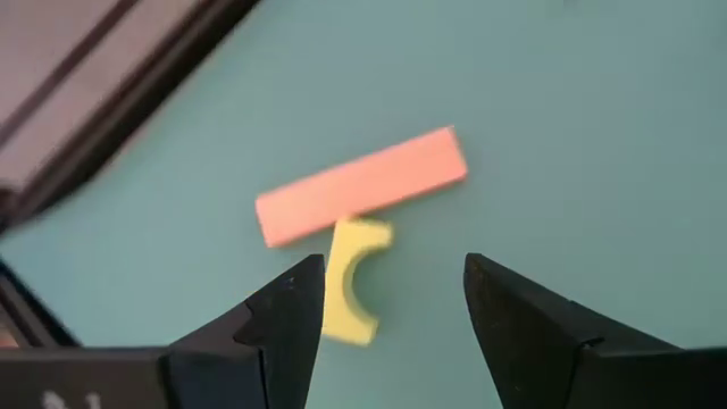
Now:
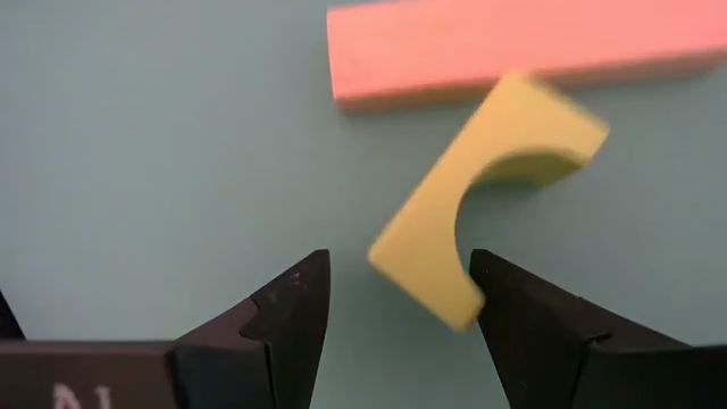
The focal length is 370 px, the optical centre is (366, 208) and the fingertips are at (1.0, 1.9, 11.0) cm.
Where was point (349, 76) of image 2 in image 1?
[272, 234]
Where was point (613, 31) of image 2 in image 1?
[399, 182]
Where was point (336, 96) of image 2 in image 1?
[267, 246]
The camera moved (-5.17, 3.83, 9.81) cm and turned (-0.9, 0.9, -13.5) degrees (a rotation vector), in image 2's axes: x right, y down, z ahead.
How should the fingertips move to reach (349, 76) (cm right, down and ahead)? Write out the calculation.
In image 1: (272, 234)
Lens distortion: small
Without the rotation = (272, 234) rotated by (0.9, -0.9, 13.5) degrees = (263, 205)
Parallax in y = 205 − 76 = 129 px
Pixels from centre = 205 − 208 = -3 px
Depth = (focal length × move down − pixels from centre × move ahead) / parallax = (370 × 3.83 − (-3) × 9.81) / 129 = (1417.1 − (-29.43)) / 129 = 1446.53 / 129 = 11.2 cm
Right of the camera = (x − centre x) × depth / focal length = (349 − 366) × 11.2 / 370 = -0.5 cm
Down from the camera = (y − centre y) × depth / focal length = (76 − 208) × 11.2 / 370 = -4.0 cm
Offset = (right, down, depth) − fingertips = (-0.5, -4.0, 11.2) − (1.0, 1.9, 11.0) = (-1.5, -5.9, 0.2) cm
Would the fingertips close on that exact spot? no
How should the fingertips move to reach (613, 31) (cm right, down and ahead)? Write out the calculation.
In image 1: (399, 182)
Lens distortion: small
Without the rotation = (399, 182) rotated by (0.9, -0.9, 13.5) degrees = (399, 184)
Parallax in x = 399 − 613 = -214 px
Pixels from centre = 399 − 366 = 33 px
Depth = (focal length × move right − pixels from centre × move ahead) / parallax = (370 × (-5.17) − 33 × 9.81) / (-214) = (-1912.9 − 323.73) / (-214) = -2236.63 / (-214) = 10.5 cm
Right of the camera ≈ 7.2 cm
Down from the camera ≈ -5.1 cm
Offset = (right, down, depth) − fingertips = (7.2, -5.1, 10.5) − (1.0, 1.9, 11.0) = (6.2, -7.0, -0.5) cm
Would the fingertips close on that exact spot? no
